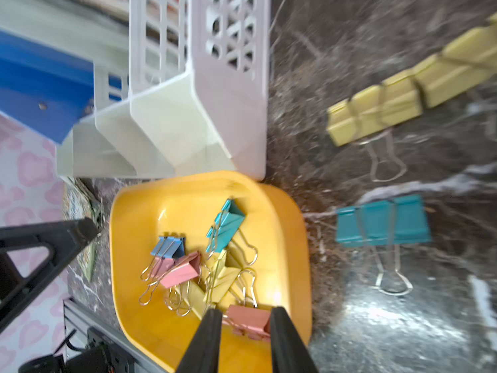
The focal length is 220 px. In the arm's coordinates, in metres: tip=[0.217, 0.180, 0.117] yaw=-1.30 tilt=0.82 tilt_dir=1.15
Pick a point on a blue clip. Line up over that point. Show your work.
Blue clip: at (230, 217)
Where the gripper would land: (293, 288)
Offset right in the image ≈ -0.091 m
Offset up in the image ≈ 0.031 m
Image right, in the arm's axes = (cos(yaw), sin(yaw)) = (cos(-1.30), sin(-1.30)) = (0.267, -0.964)
Image up, in the arm's axes = (-sin(yaw), cos(yaw)) = (0.964, 0.267)
Move = offset right × image right + offset up × image up = -0.091 × (0.267, -0.964) + 0.031 × (0.964, 0.267) = (0.006, 0.096) m
New position = tip + move = (0.217, 0.180) + (0.006, 0.096) = (0.223, 0.276) m
Length of the move = √(0.006² + 0.096²) = 0.096 m
Lined up to begin with (within 0.02 m)? 0.096 ≥ 0.02, so no
